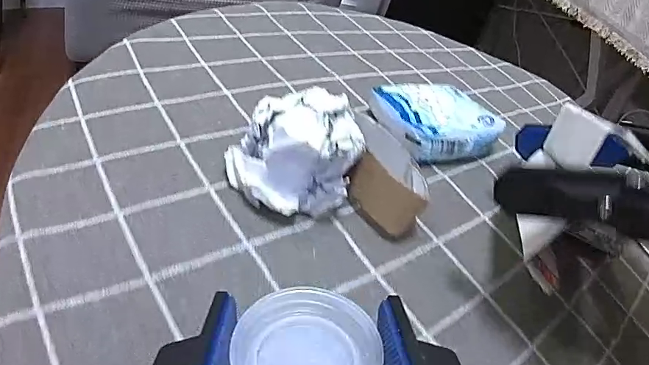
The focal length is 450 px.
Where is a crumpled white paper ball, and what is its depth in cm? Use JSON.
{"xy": [296, 153], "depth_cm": 17.2}
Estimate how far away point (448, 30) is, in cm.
163.8
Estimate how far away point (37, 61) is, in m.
1.094
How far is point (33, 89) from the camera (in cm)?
100.4
